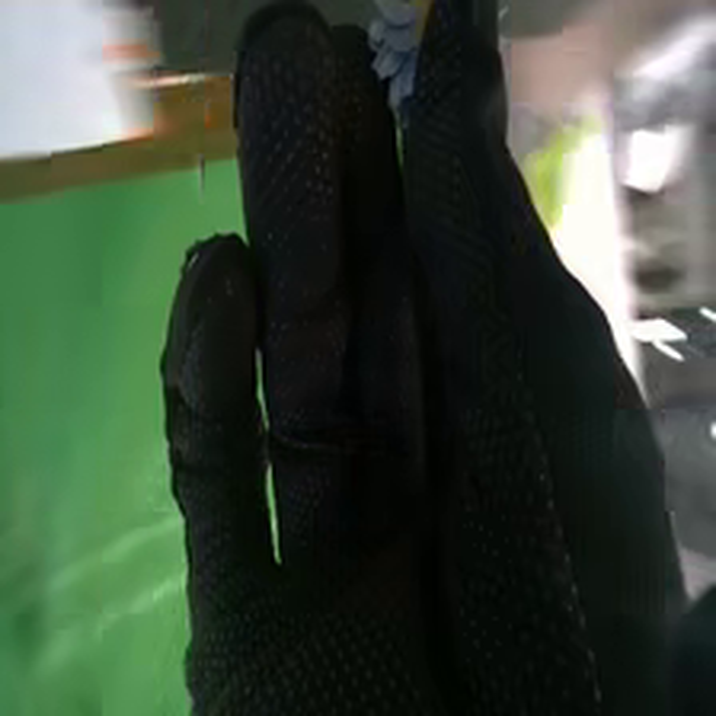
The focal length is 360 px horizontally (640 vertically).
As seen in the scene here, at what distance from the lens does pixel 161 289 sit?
0.396 metres

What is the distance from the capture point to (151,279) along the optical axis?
390 mm

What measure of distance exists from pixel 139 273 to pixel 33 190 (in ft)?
0.297

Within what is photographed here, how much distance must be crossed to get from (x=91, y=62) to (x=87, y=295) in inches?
7.40

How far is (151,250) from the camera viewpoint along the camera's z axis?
1.263ft

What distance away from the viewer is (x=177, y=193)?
0.384 m

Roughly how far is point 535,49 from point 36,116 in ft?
1.459

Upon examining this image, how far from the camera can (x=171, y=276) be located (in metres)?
0.397

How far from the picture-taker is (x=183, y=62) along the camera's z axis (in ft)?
0.842

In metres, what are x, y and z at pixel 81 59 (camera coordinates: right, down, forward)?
(-0.176, -0.105, 0.225)

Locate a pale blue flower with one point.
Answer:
(391, 49)

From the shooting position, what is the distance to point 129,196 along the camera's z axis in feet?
1.200

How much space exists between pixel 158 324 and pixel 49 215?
108 millimetres

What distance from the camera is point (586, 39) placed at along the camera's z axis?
1.274 feet

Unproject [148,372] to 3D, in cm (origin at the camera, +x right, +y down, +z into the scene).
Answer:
(-24.0, 1.1, 40.5)
